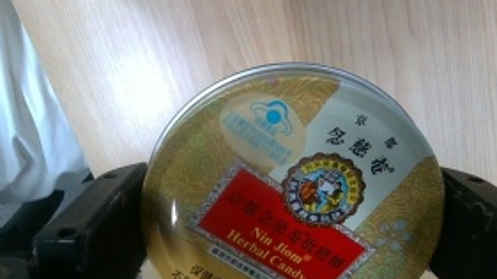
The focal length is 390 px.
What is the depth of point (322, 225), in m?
0.085
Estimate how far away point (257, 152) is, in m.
0.079
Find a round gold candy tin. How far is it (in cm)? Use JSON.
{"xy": [292, 184], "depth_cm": 8.2}
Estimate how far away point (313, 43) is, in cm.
26.4
